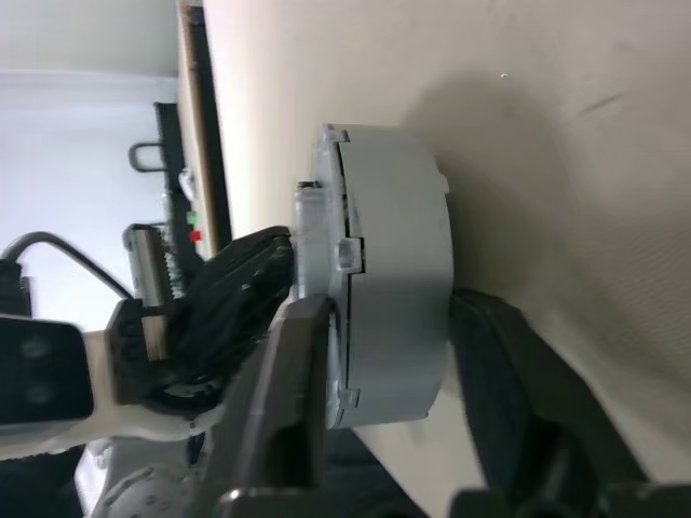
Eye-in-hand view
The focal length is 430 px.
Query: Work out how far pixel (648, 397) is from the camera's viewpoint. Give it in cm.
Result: It's 8.0 cm away.
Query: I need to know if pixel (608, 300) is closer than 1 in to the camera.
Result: No.
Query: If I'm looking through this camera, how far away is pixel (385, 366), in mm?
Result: I'd estimate 98 mm.
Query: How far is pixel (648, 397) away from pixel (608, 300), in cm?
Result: It's about 1.9 cm.
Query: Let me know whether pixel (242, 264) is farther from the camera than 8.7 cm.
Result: Yes.
